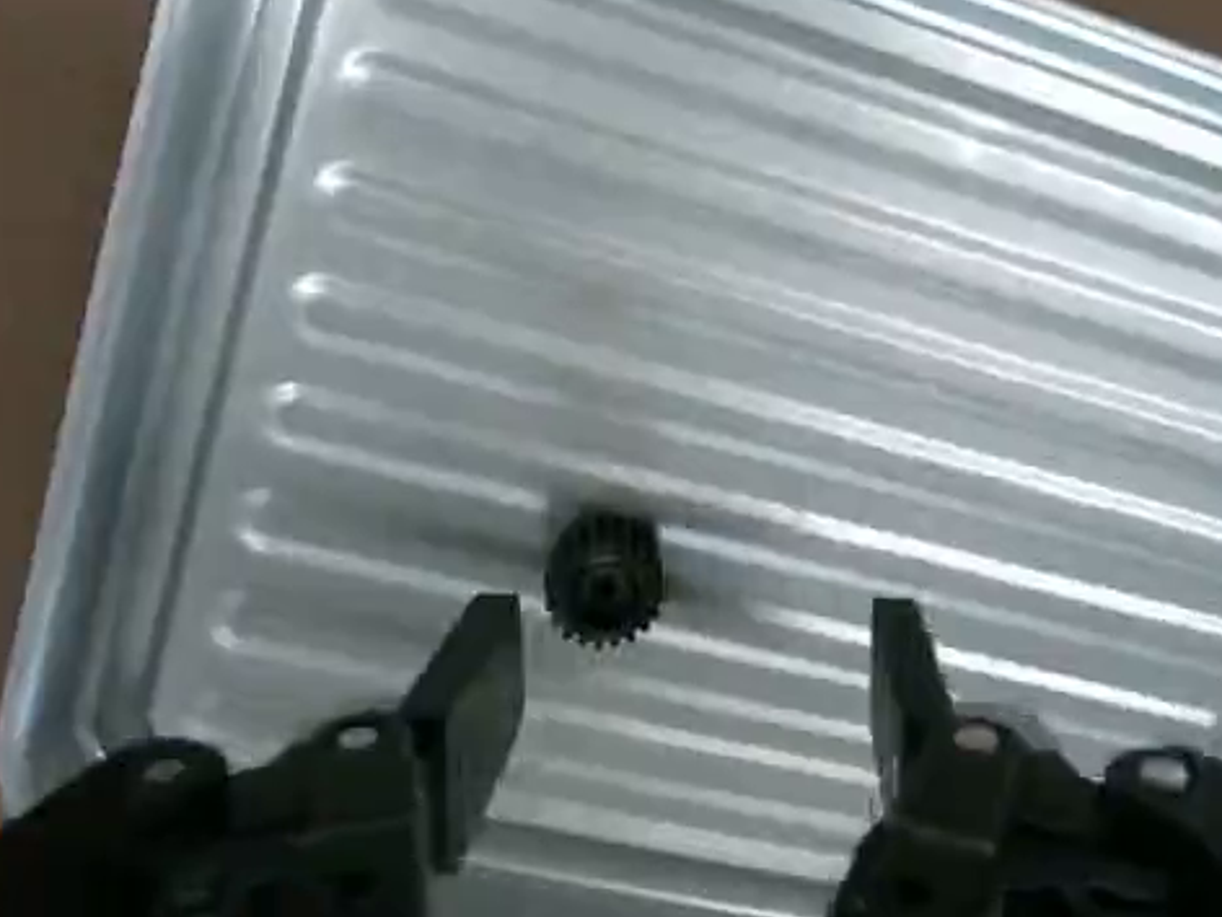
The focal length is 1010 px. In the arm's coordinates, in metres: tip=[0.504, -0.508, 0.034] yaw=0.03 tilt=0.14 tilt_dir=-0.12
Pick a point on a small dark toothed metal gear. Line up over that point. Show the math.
Small dark toothed metal gear: at (607, 586)
Where the gripper would land: (686, 556)
Error right in the picture ~ -0.015 m
Error up in the picture ~ 0.000 m
Picture right, in the arm's axes = (cos(yaw), sin(yaw)) = (cos(0.03), sin(0.03)) = (1.000, 0.030)
Picture up, in the arm's axes = (-sin(yaw), cos(yaw)) = (-0.030, 1.000)
Move = error right * picture right + error up * picture up = -0.015 * (1.000, 0.030) + 0.000 * (-0.030, 1.000) = (-0.015, 0.000) m
Target = tip + move = (0.504, -0.508) + (-0.015, 0.000) = (0.489, -0.508) m
Distance to move = sqrt((-0.015)**2 + 0.000**2) = 0.015 m
Lined up before the move (within 0.02 m)? 0.015 < 0.02, so yes
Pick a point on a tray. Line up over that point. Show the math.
Tray: at (568, 169)
Where the gripper would land: (686, 556)
Error right in the picture ~ -0.019 m
Error up in the picture ~ 0.073 m
Picture right, in the arm's axes = (cos(yaw), sin(yaw)) = (cos(0.03), sin(0.03)) = (1.000, 0.030)
Picture up, in the arm's axes = (-sin(yaw), cos(yaw)) = (-0.030, 1.000)
Move = error right * picture right + error up * picture up = -0.019 * (1.000, 0.030) + 0.073 * (-0.030, 1.000) = (-0.021, 0.072) m
Target = tip + move = (0.504, -0.508) + (-0.021, 0.072) = (0.483, -0.436) m
Distance to move = sqrt((-0.021)**2 + 0.072**2) = 0.075 m
Lined up before the move (within 0.02 m)? 0.075 >= 0.02, so no
